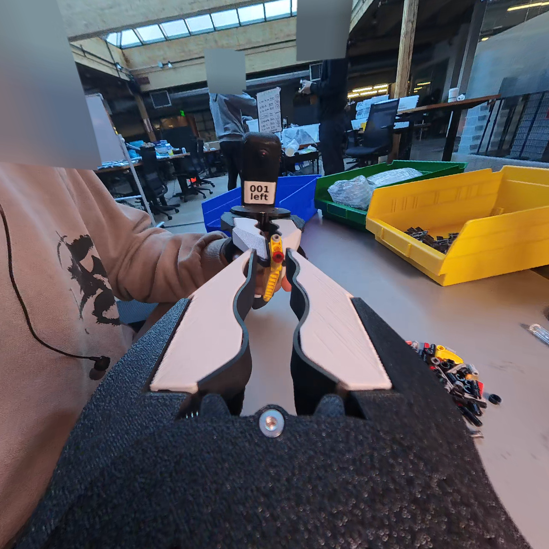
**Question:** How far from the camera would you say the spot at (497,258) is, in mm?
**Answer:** Depth: 311 millimetres.

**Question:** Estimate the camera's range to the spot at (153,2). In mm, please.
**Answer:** Somewhere near 3711 millimetres.

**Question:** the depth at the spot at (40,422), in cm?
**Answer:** Depth: 17.3 centimetres.

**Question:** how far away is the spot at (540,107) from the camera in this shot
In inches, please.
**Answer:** 141.0 inches from the camera.

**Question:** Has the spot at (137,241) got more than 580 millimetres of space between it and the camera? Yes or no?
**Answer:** No.

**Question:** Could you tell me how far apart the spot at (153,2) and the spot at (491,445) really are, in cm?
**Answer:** roughly 611.1 centimetres

